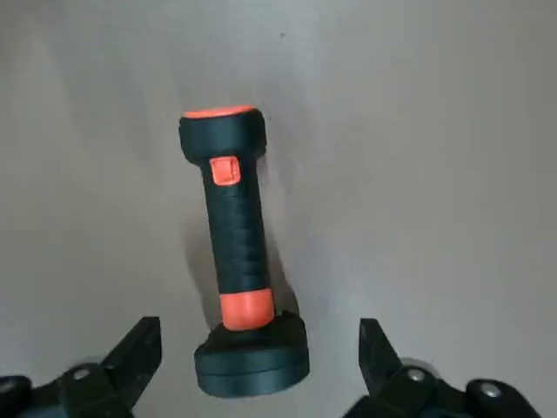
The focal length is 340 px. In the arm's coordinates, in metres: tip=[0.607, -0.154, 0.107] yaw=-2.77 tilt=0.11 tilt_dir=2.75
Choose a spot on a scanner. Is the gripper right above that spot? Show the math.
Scanner: pixel (239, 260)
Where the gripper would land: (261, 286)
Offset right in the image ≈ -0.012 m
Offset up in the image ≈ 0.015 m
Image right, in the arm's axes = (cos(yaw), sin(yaw)) = (cos(-2.77), sin(-2.77)) = (-0.932, -0.363)
Image up, in the arm's axes = (-sin(yaw), cos(yaw)) = (0.363, -0.932)
Move = offset right × image right + offset up × image up = -0.012 × (-0.932, -0.363) + 0.015 × (0.363, -0.932) = (0.017, -0.010) m
New position = tip + move = (0.607, -0.154) + (0.017, -0.010) = (0.624, -0.164) m
Distance to move = √(0.017² + (-0.010)²) = 0.01972 m
Lined up (within 0.02 m)? 0.01972 < 0.02, so yes
